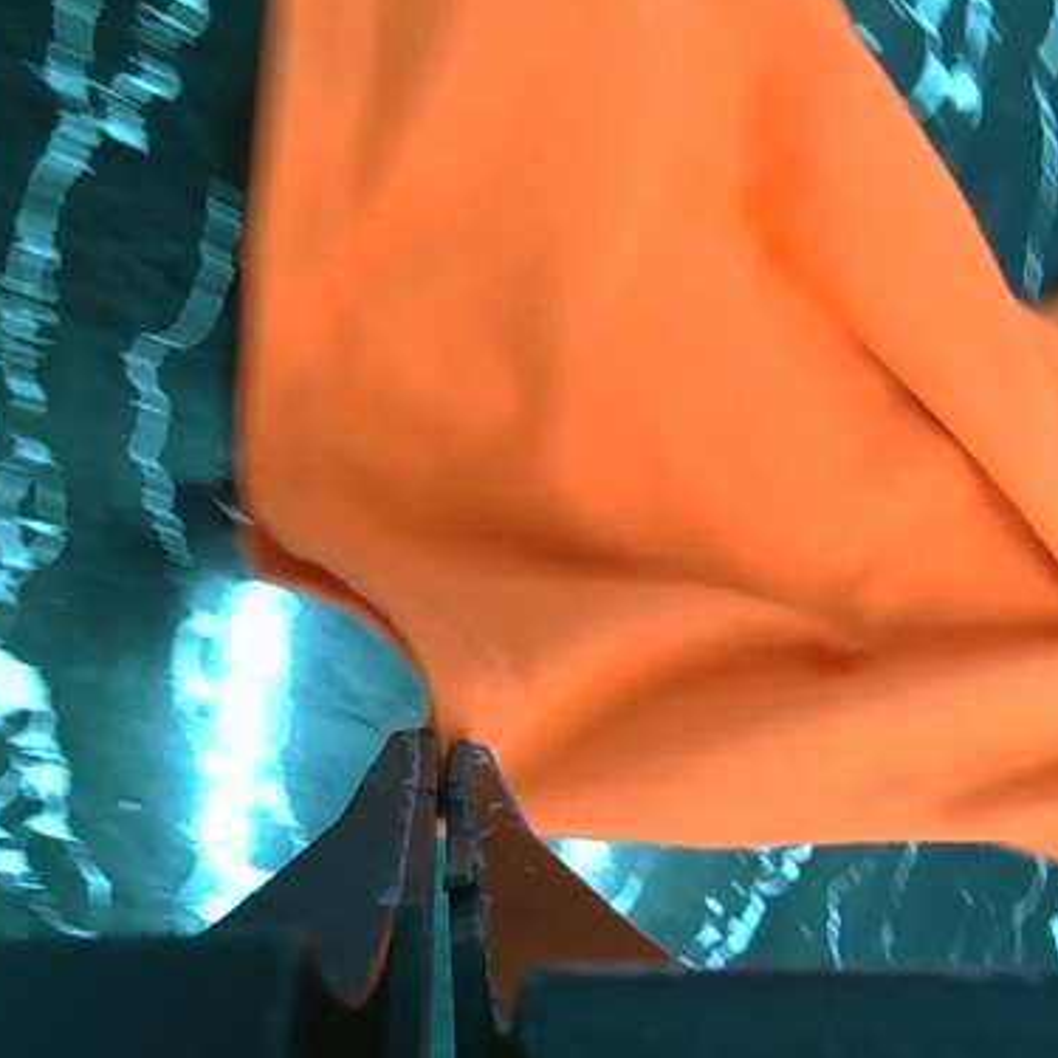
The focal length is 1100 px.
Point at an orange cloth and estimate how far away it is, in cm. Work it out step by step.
Position in the image: (655, 396)
Opposite edges: (783, 842), (851, 27)
Span in the image = sqrt((851 - 783)^2 + (842 - 27)^2) = 818 px
True span: about 19.9 cm
Depth = focal length * true span / span in the image = 1100 * 19.9 / 818 = 26.8 cm
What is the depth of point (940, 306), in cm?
26.5
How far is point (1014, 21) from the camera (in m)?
0.296
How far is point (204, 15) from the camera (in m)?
0.227
